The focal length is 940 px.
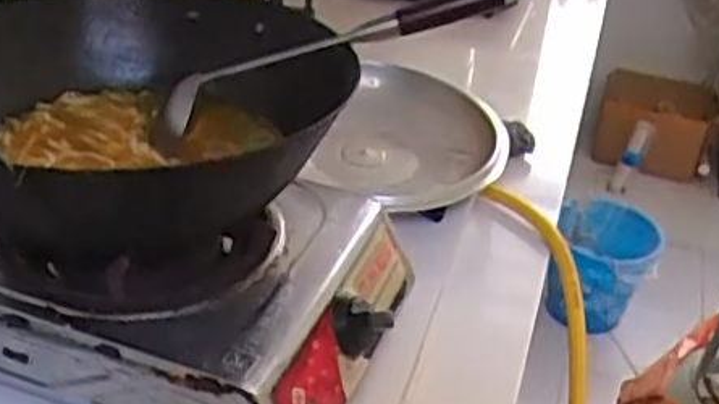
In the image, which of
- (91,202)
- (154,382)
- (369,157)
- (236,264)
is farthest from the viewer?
(369,157)

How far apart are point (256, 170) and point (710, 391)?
2.578 feet

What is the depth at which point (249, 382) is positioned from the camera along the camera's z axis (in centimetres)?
66.8

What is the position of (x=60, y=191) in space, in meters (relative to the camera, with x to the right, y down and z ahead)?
(-0.192, -0.007, 0.598)

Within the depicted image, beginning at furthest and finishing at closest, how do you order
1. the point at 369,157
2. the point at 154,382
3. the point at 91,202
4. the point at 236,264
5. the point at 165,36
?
1. the point at 369,157
2. the point at 165,36
3. the point at 236,264
4. the point at 154,382
5. the point at 91,202

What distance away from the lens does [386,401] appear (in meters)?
0.797

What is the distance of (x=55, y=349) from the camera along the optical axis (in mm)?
718

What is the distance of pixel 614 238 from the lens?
2296 millimetres

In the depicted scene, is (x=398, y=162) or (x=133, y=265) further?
(x=398, y=162)

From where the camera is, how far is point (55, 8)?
2.733 ft

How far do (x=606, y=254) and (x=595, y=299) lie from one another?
0.363 ft

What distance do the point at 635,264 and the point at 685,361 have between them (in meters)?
0.923

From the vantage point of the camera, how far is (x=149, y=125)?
0.826 m

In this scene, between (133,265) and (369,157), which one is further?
(369,157)

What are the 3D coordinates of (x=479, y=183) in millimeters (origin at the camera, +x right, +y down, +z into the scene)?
(129, -20, 1025)

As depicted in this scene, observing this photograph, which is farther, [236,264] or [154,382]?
[236,264]

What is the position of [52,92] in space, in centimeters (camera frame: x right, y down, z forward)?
(-28.1, -10.0, 84.9)

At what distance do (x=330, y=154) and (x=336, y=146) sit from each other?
0.052 ft

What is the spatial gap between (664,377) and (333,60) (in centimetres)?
81.8

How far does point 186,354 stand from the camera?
0.683m

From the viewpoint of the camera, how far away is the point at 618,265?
7.128ft

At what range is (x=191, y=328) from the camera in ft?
2.324

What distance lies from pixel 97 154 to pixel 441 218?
40.4 cm
